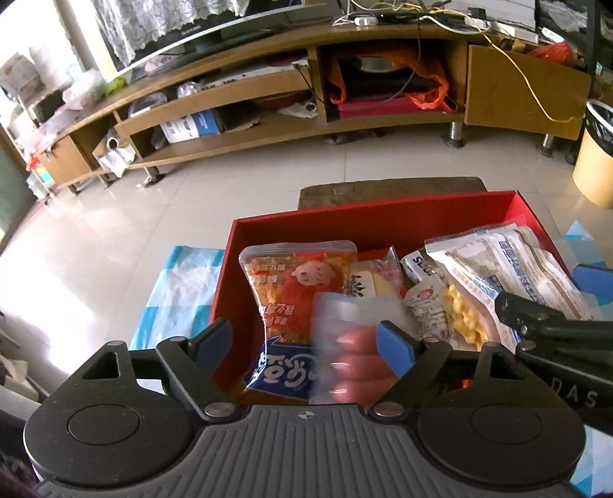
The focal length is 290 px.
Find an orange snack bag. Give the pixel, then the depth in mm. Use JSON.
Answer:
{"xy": [295, 280], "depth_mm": 190}

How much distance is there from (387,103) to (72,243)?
1320 mm

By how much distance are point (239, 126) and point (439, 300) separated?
2.753ft

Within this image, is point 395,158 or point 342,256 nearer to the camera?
point 342,256

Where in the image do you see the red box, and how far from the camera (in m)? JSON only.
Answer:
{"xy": [383, 215], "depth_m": 0.246}

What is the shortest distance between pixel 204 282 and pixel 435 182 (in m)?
0.326

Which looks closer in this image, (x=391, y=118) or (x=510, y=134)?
(x=391, y=118)

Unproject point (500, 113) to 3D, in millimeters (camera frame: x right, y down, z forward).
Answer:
(528, -395, 571)

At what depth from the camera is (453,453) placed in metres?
0.041

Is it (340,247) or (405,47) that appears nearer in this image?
(340,247)

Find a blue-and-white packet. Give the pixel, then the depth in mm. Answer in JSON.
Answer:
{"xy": [276, 372], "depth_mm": 154}

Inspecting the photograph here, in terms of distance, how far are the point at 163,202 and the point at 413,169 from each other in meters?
0.818

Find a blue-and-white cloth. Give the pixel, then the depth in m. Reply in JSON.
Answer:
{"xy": [176, 291], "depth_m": 0.304}

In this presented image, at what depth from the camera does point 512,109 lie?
21.49 inches

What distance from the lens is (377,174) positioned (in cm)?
75.7

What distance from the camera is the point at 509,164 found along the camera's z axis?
690 millimetres

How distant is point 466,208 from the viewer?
23.7 centimetres

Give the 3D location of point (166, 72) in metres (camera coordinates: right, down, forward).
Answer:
(-0.466, -0.626, 0.724)

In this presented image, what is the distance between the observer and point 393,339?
11.4cm

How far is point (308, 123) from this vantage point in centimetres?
77.2

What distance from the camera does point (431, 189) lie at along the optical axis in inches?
13.93

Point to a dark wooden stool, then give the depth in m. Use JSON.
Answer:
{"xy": [387, 190], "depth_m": 0.369}
